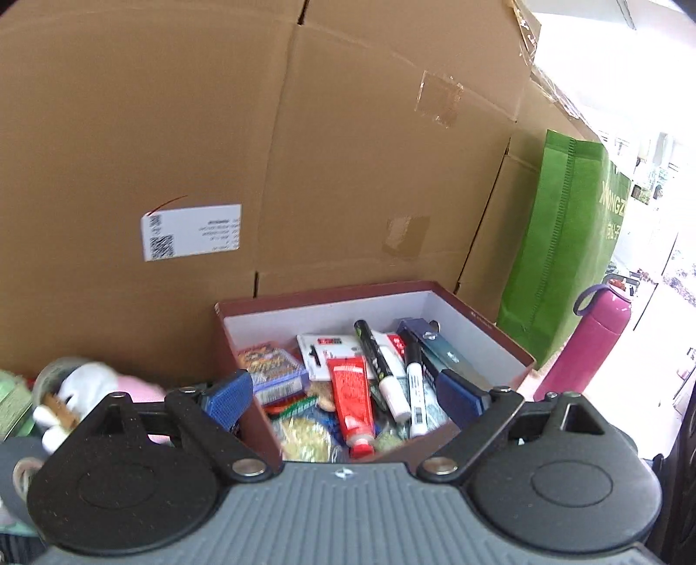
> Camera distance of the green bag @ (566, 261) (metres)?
0.377 m
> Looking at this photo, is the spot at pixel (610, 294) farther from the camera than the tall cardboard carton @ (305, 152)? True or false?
true
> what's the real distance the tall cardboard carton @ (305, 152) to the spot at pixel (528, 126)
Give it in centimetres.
36.0 cm
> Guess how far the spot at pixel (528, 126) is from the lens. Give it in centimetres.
37.2 cm
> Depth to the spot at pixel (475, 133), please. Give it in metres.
0.327 m
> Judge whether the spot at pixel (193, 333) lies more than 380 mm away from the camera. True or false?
false
